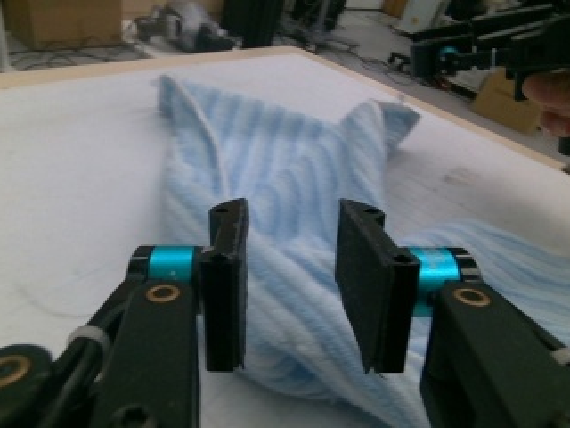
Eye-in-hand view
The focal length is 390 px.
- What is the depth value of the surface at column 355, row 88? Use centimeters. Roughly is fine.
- ~49cm
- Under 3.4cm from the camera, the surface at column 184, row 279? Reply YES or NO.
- NO
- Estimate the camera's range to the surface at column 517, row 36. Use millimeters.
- ~252mm
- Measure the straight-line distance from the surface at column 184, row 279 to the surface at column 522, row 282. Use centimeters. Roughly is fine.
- ~24cm
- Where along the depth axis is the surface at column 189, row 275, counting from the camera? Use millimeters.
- ~79mm
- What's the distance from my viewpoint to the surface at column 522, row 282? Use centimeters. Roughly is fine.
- ~25cm
